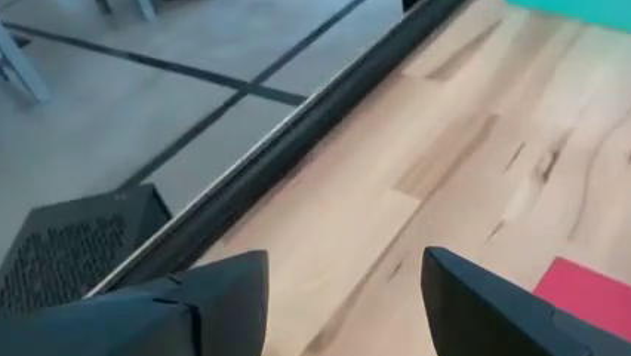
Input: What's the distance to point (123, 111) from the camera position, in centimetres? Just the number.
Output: 229
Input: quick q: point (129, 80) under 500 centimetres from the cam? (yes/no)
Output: Yes
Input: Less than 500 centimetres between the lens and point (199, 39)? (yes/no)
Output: Yes
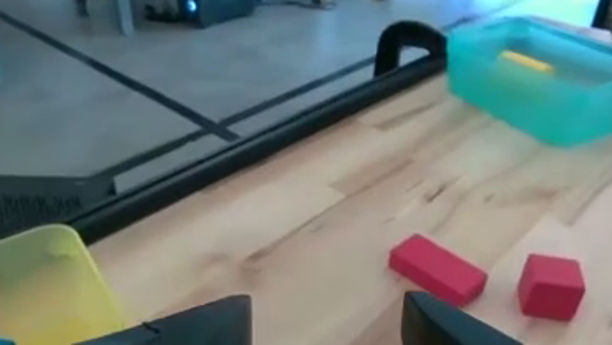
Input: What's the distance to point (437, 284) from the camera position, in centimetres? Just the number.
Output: 36
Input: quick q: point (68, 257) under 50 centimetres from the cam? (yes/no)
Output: Yes
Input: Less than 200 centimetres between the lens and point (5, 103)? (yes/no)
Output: No
